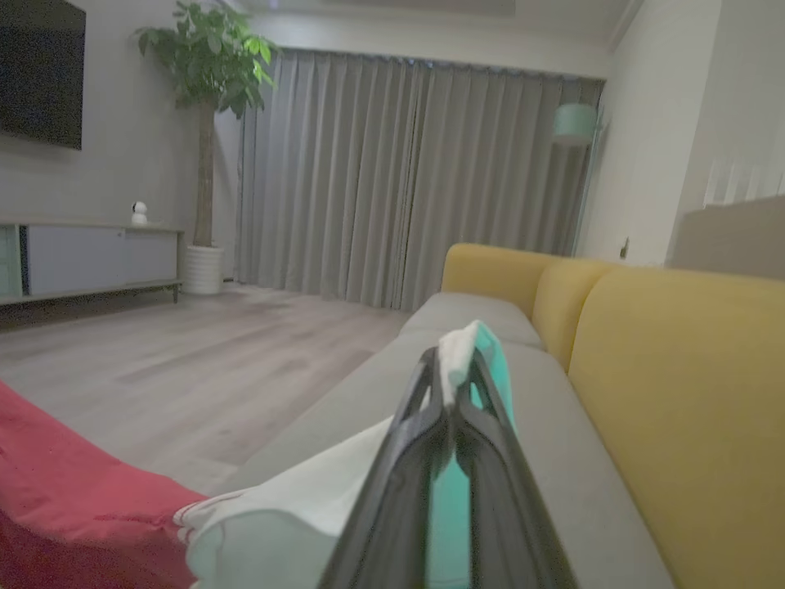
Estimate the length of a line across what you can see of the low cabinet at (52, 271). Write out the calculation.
Actual size: about 35.1 cm
Edges: (52, 222), (52, 298)
Apparent size = 298 - 222 = 76 px
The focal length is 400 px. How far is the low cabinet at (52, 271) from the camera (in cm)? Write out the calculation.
Depth = focal length * actual size / apparent size = 400 * 35.1 / 76 = 184.7 cm
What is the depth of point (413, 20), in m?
3.14
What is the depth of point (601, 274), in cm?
134.6
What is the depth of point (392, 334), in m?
2.66
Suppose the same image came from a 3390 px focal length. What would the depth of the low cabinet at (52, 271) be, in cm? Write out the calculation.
Depth = focal length * actual size / apparent size = 3390 * 35.1 / 76 = 1565.6 cm
